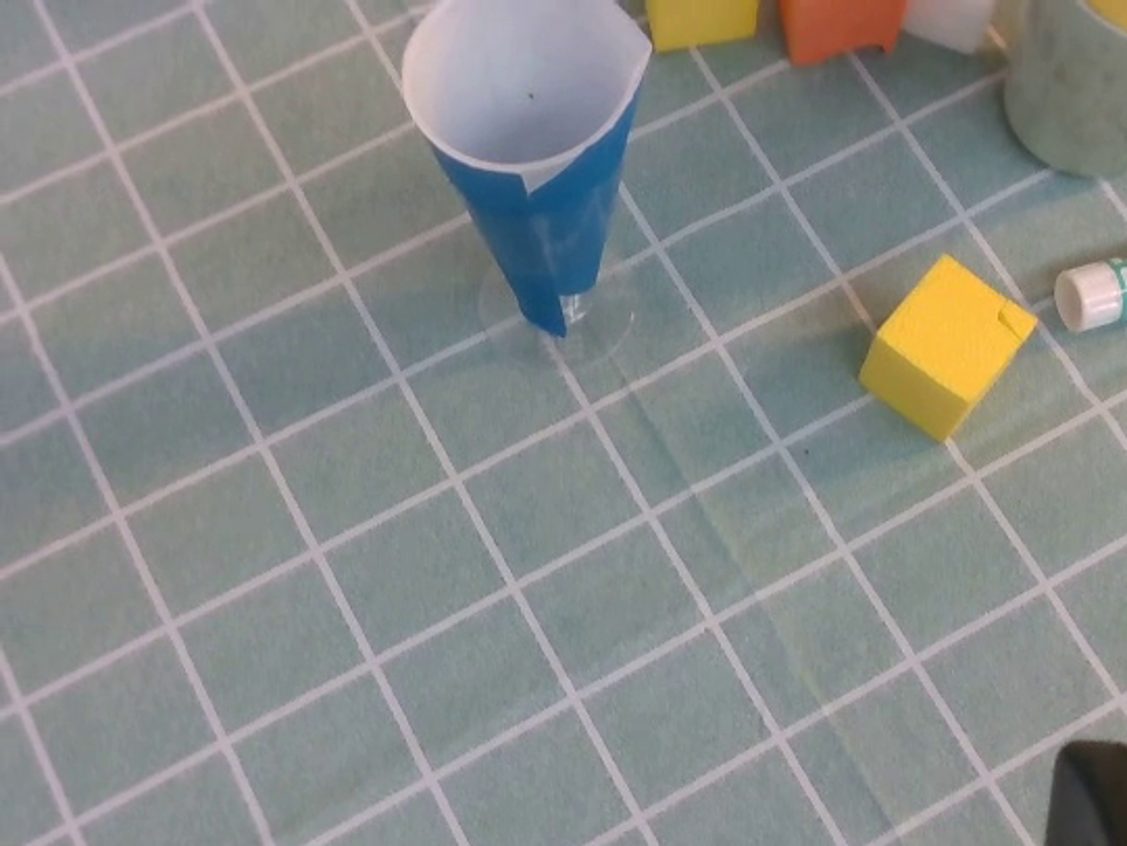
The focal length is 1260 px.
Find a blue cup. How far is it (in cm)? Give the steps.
Location: (521, 88)
Edges: (419, 129), (620, 176)
Apparent size = √((620 − 419)² + (176 − 129)²) = 206 px
Actual size ≈ 5.3 cm
Depth = focal length × actual size ÷ apparent size = 1260 × 5.3 ÷ 206 = 32.4 cm
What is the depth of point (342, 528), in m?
0.401
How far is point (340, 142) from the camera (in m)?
0.444
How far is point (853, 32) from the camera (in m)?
0.433
